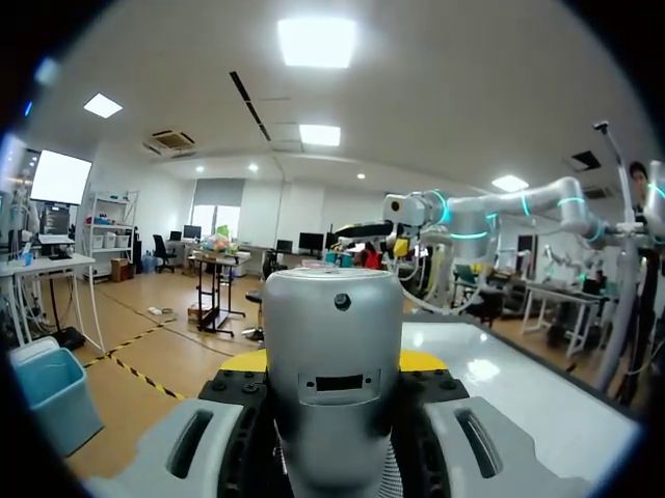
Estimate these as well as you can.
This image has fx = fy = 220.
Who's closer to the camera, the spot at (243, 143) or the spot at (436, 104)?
the spot at (436, 104)
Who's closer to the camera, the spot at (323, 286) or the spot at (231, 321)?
the spot at (323, 286)
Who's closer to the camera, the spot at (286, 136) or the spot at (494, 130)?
the spot at (494, 130)
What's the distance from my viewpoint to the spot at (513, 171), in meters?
2.72 metres
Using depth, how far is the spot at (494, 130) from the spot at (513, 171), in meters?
1.42 metres
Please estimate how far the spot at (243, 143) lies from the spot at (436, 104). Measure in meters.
3.12 metres
